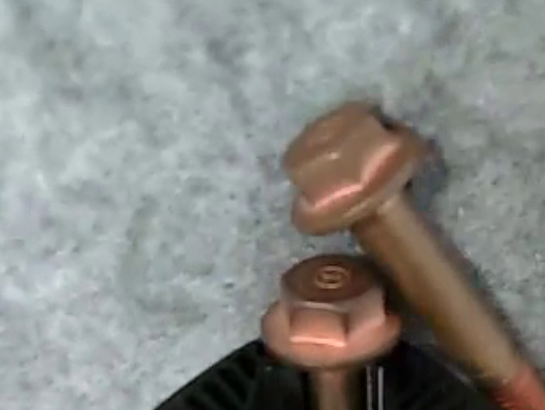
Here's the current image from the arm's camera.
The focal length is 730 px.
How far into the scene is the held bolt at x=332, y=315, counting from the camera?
10.6 cm
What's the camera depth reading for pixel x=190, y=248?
12.0 cm
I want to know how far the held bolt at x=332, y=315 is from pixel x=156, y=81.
4.3 cm
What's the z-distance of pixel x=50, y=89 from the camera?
11.3 cm
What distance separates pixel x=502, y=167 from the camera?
11.3 cm
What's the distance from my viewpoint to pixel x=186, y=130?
11.3 cm
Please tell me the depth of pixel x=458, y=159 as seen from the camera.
11.3 cm
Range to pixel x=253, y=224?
11.8 cm
